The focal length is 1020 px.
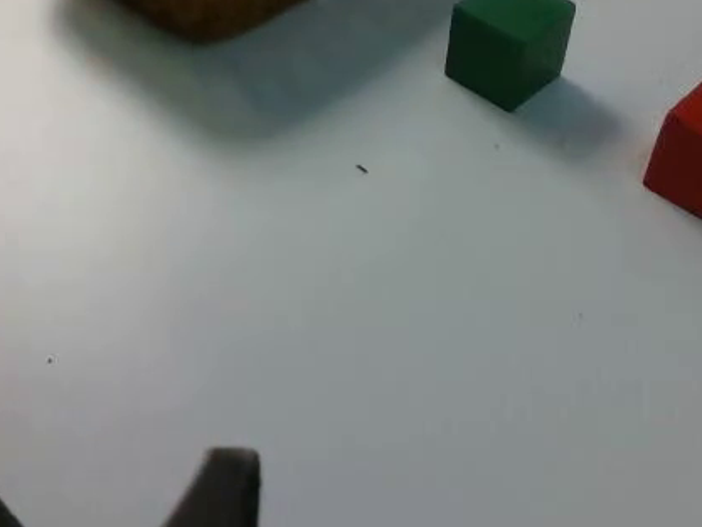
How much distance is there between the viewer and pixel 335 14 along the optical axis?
25.63 inches

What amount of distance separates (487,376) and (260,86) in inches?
9.14

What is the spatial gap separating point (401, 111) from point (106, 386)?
0.786 feet

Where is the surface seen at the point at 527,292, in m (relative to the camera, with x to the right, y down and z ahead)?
(0.087, 0.014, 0.509)

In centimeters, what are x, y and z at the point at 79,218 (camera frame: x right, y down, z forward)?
(-14.1, -2.4, 52.7)

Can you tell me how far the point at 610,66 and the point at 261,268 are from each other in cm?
26.1

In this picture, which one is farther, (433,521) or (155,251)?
(155,251)

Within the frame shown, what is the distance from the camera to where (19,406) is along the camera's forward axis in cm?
45.2

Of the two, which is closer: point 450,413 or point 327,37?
point 450,413

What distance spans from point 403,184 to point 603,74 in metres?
0.156

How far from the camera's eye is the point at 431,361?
1.571 feet

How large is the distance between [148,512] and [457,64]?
12.53 inches

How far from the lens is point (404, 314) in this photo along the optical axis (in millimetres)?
496

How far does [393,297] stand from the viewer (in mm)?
503

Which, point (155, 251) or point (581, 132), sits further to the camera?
point (581, 132)

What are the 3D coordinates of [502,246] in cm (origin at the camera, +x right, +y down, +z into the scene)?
(7.7, -0.9, 52.8)

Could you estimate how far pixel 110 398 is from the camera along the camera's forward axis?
0.457m

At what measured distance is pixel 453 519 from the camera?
0.428 meters

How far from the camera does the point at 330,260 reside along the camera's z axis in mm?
516

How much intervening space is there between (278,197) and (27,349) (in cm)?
15.2

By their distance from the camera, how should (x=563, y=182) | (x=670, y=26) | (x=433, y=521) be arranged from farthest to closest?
(x=670, y=26) → (x=563, y=182) → (x=433, y=521)

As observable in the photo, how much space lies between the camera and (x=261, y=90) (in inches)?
23.64

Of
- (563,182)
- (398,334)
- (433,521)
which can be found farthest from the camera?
(563,182)
